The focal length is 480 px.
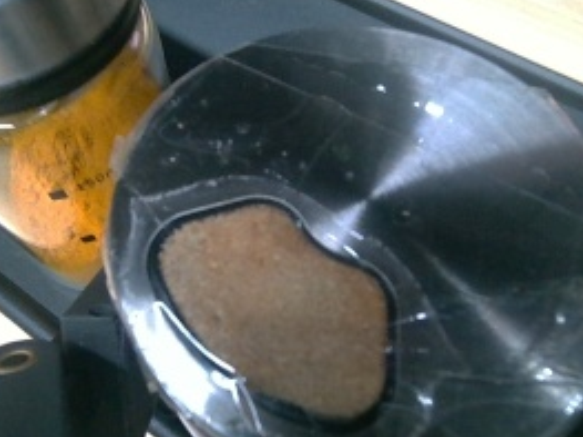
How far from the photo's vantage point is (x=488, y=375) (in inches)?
2.68

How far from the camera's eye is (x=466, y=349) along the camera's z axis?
2.73 inches

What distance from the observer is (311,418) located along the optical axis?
0.211ft

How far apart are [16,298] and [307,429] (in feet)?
0.481

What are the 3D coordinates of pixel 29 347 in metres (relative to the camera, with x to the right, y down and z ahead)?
(-0.039, 0.019, 0.070)

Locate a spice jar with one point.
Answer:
(373,258)

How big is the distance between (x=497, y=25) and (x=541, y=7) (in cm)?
3.1

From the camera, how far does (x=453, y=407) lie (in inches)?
2.60

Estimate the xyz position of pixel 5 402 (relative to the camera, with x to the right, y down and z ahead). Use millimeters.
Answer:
(-37, 24, 60)

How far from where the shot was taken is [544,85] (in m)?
0.237

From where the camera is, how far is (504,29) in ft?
0.837

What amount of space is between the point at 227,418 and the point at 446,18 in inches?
9.87

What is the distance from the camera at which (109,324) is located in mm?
75

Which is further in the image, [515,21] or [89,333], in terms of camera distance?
[515,21]

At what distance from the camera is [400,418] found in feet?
0.213

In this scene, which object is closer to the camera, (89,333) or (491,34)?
(89,333)

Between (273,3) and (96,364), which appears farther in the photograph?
(273,3)
